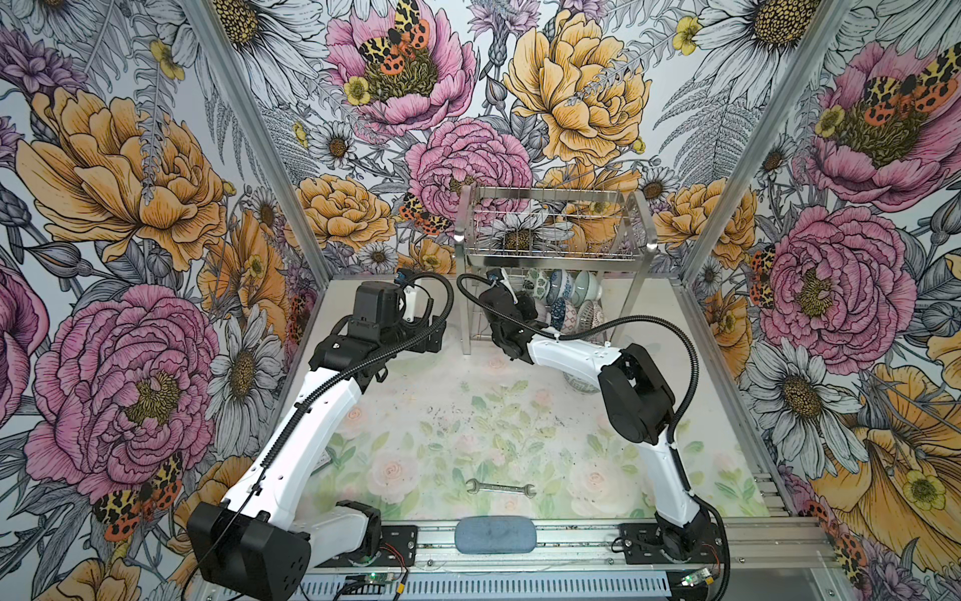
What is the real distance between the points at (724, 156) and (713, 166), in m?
0.033
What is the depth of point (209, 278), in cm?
75.4
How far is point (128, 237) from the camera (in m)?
0.585
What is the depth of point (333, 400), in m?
0.474
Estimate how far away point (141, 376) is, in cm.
60.8
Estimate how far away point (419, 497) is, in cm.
81.0
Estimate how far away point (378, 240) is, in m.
1.149
